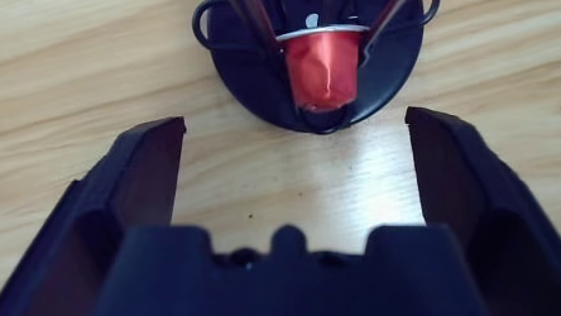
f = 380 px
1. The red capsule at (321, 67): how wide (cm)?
2.8
